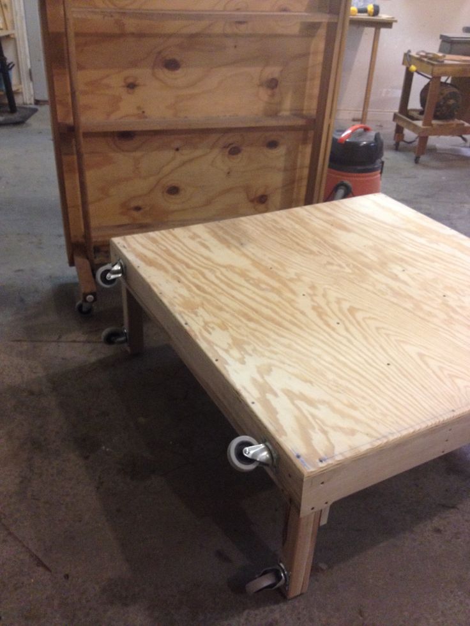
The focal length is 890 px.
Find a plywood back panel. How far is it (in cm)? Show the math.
Location: (194, 176)
Edge pixels: (89, 184), (307, 166)
Size in pixels = √((307 − 89)² + (184 − 166)²) = 219 px
Real size ≈ 121.1 cm
Depth = focal length × real size ÷ size in pixels = 890 × 121.1 ÷ 219 = 492.1 cm
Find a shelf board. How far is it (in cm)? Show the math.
Location: (203, 14)
Edge pixels: (73, 11), (337, 18)
Size in pixels = √((337 − 73)² + (18 − 11)²) = 264 px
Real size ≈ 129.1 cm
Depth = focal length × real size ÷ size in pixels = 890 × 129.1 ÷ 264 = 435.2 cm
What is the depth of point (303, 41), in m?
4.744
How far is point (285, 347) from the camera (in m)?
3.481
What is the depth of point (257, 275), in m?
3.857
